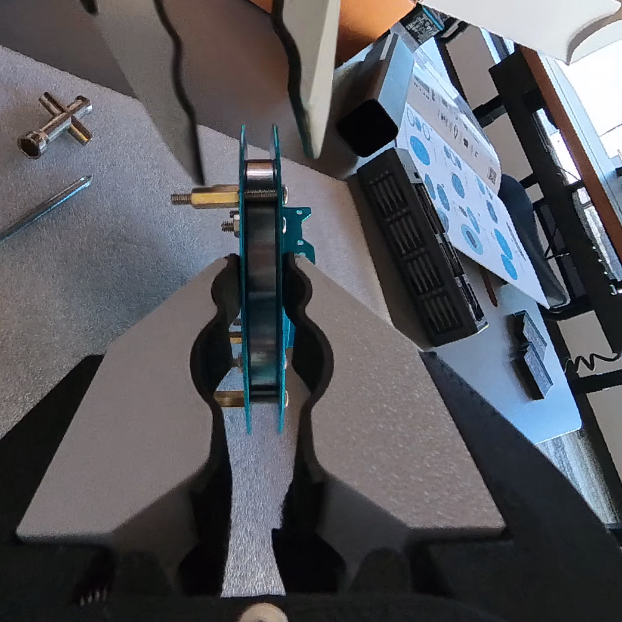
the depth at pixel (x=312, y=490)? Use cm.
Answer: 7.3
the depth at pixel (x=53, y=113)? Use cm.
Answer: 20.8
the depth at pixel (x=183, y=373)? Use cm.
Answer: 8.9
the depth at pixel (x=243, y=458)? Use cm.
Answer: 22.4
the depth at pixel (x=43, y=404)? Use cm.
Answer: 8.0
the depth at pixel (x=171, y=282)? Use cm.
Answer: 22.7
